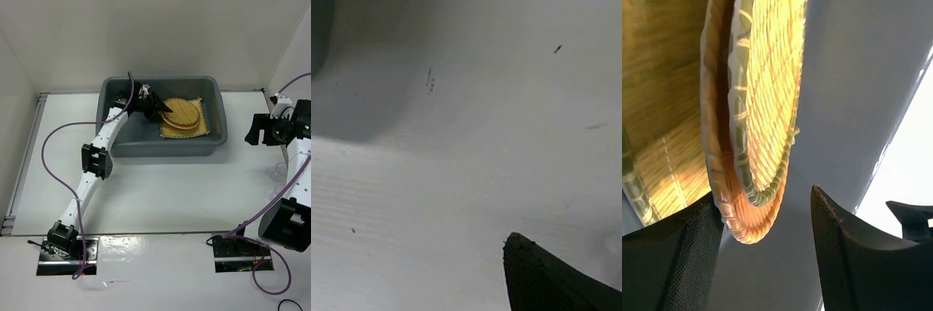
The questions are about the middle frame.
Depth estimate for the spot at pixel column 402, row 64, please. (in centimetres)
35.6
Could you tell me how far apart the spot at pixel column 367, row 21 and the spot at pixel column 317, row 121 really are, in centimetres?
8.4
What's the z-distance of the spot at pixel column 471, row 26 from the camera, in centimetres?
35.3
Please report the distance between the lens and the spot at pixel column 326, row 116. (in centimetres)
35.9
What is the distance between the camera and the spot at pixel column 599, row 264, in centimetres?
35.2
